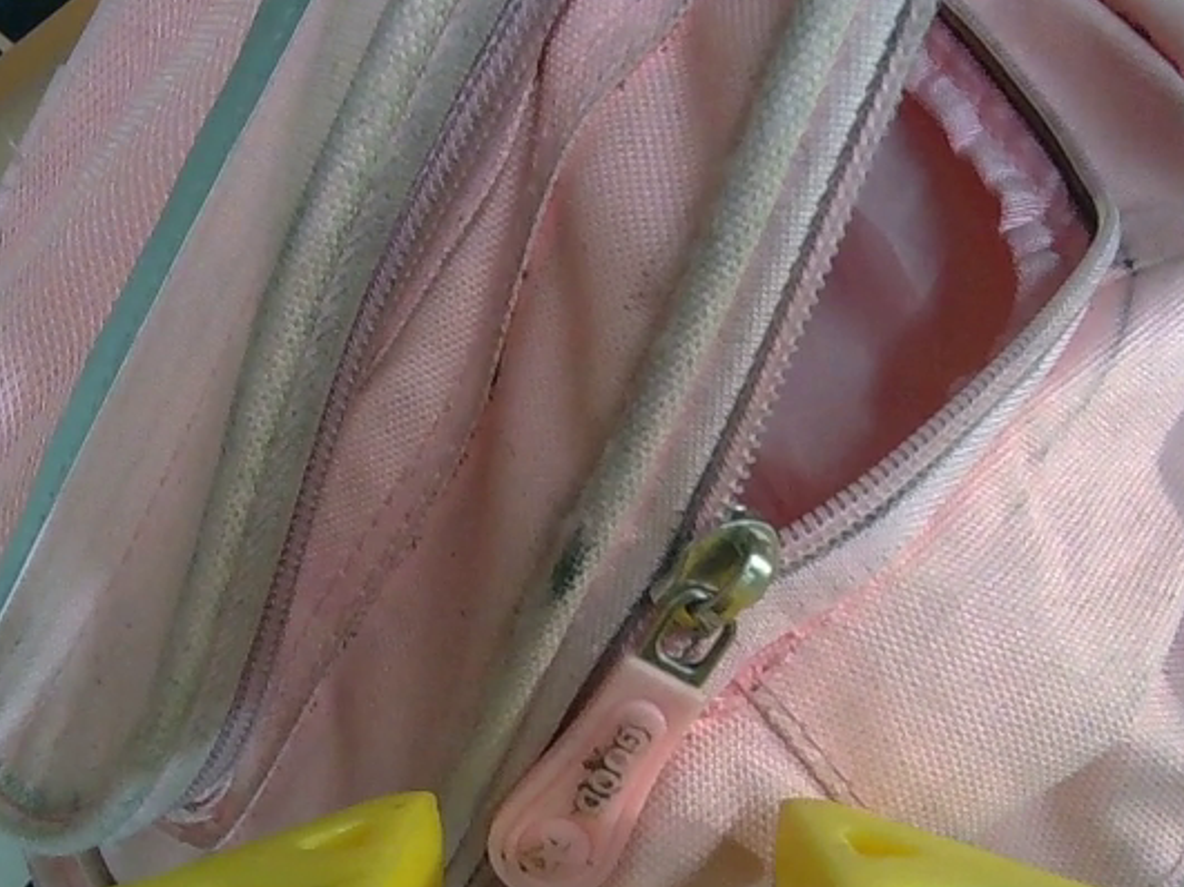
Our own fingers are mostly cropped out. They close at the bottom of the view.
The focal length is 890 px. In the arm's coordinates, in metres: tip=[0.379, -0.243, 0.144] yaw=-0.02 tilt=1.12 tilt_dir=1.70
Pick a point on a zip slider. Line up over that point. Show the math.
Zip slider: pixel (560, 832)
Going straight down, the gripper lands at: (631, 871)
Gap right in the image ≈ -0.007 m
Gap up in the image ≈ 0.004 m
Image right, in the arm's axes = (cos(yaw), sin(yaw)) = (cos(-0.02), sin(-0.02)) = (1.000, -0.020)
Image up, in the arm's axes = (-sin(yaw), cos(yaw)) = (0.020, 1.000)
Move = gap right · image right + gap up · image up = -0.007 · (1.000, -0.020) + 0.004 · (0.020, 1.000) = (-0.007, 0.004) m
New position = tip + move = (0.379, -0.243) + (-0.007, 0.004) = (0.372, -0.239) m
Length of the move = √((-0.007)² + 0.004²) = 0.008 m
Lined up before the move (within 0.02 m)? 0.008 < 0.02, so yes
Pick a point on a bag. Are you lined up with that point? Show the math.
Bag: pixel (398, 353)
Going straight down, the gripper lands at: (631, 871)
Gap right in the image ≈ -0.023 m
Gap up in the image ≈ 0.062 m
Image right, in the arm's axes = (cos(yaw), sin(yaw)) = (cos(-0.02), sin(-0.02)) = (1.000, -0.020)
Image up, in the arm's axes = (-sin(yaw), cos(yaw)) = (0.020, 1.000)
Move = gap right · image right + gap up · image up = -0.023 · (1.000, -0.020) + 0.062 · (0.020, 1.000) = (-0.022, 0.062) m
New position = tip + move = (0.379, -0.243) + (-0.022, 0.062) = (0.357, -0.181) m
Length of the move = √((-0.022)² + 0.062²) = 0.066 m
Lined up (within 0.02 m)? 0.066 ≥ 0.02, so no
